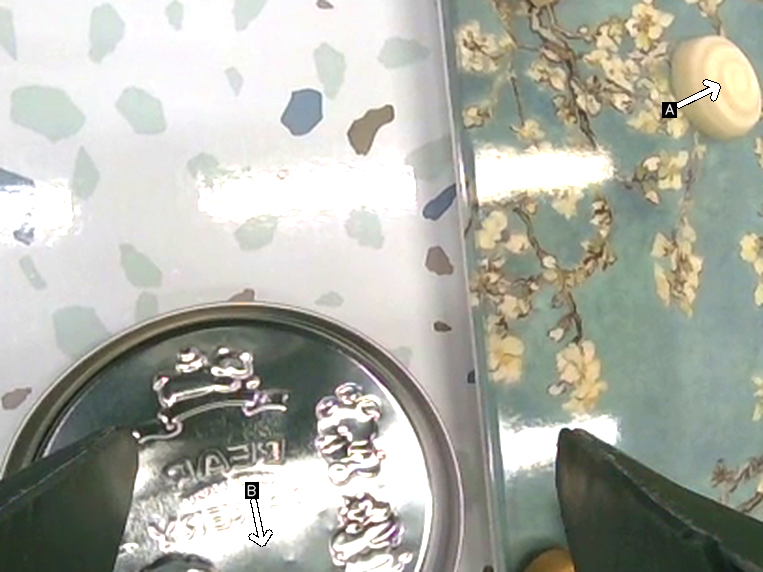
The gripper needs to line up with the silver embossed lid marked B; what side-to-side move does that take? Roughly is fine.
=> 0.03 m left
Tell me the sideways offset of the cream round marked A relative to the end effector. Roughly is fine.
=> 0.12 m right
